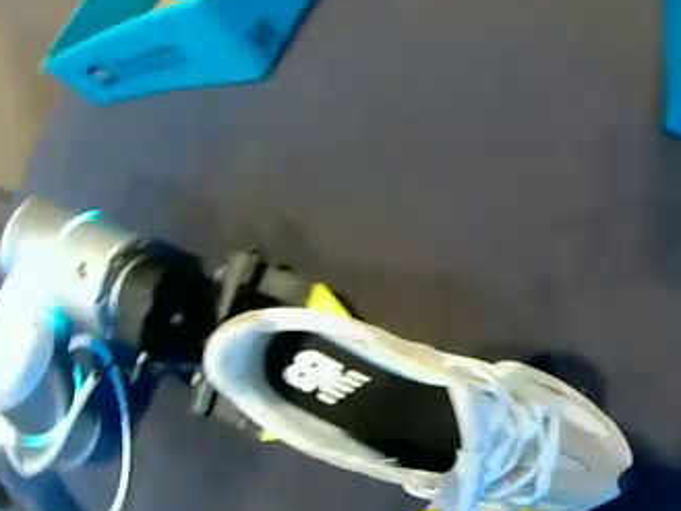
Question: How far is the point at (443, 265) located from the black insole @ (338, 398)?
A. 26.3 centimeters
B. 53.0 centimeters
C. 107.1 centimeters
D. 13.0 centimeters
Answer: D. 13.0 centimeters

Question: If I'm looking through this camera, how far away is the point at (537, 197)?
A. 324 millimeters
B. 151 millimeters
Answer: A. 324 millimeters

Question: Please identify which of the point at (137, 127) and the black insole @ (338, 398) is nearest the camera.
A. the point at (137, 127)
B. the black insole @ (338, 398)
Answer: B. the black insole @ (338, 398)

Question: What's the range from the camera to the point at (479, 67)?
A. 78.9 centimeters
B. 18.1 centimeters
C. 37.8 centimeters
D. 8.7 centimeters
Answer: C. 37.8 centimeters

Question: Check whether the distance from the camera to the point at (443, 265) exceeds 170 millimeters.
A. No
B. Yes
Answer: B. Yes

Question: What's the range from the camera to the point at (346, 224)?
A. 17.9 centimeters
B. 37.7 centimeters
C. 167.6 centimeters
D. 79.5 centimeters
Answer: B. 37.7 centimeters

